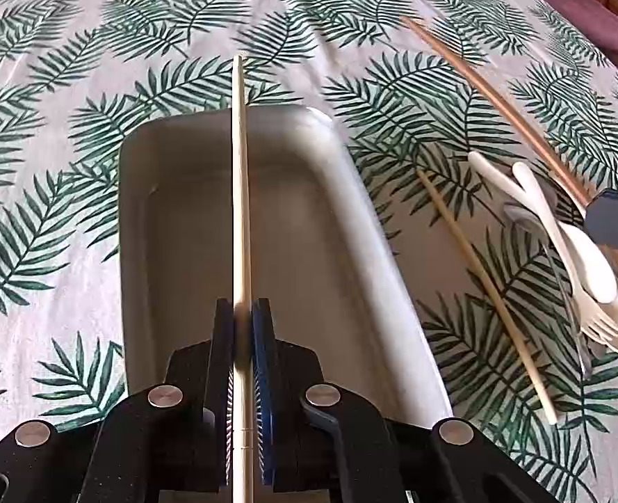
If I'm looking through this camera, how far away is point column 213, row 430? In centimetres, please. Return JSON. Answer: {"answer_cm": 7.7}
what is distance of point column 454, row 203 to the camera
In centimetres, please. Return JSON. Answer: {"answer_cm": 29.2}
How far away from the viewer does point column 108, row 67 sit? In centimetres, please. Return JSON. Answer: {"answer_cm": 32.9}
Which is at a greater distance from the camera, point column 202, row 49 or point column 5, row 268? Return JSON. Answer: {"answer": "point column 202, row 49"}
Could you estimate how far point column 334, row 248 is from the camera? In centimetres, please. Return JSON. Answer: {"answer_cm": 25.7}
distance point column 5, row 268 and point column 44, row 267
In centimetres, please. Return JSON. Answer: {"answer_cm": 2.8}
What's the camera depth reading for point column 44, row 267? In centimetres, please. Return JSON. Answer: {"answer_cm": 22.2}
